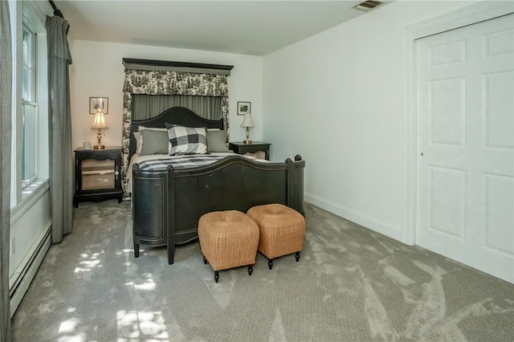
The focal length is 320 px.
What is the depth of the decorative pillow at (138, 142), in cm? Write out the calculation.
Edge pixels: (136, 131), (139, 154)
Real size: about 33.3 cm
Size in pixels = sqrt((139 - 136)^2 + (154 - 131)^2) = 23 px
Distance = focal length * real size / size in pixels = 320 * 33.3 / 23 = 463.3 cm
